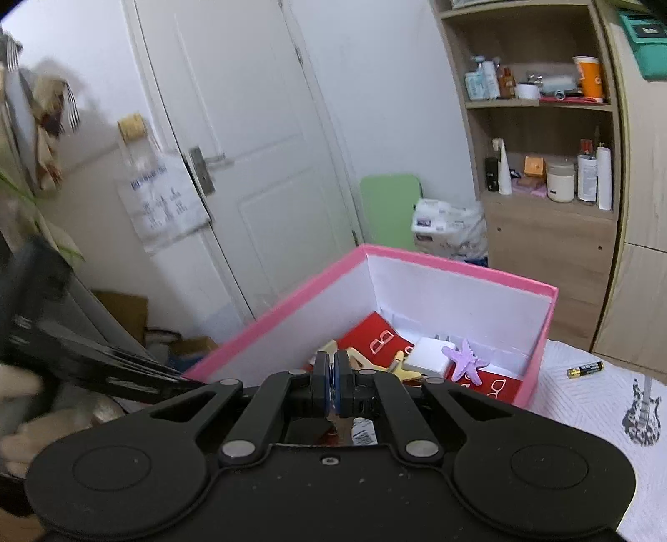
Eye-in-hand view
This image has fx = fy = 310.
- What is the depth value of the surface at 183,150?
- 103.8 cm
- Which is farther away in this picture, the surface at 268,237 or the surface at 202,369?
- The surface at 268,237
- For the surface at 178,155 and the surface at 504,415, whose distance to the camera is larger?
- The surface at 178,155
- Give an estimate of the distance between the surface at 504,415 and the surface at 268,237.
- 138.5 cm
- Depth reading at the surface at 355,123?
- 140.9 cm
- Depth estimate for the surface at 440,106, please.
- 106.5 cm
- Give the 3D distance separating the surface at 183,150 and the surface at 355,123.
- 84.6 cm
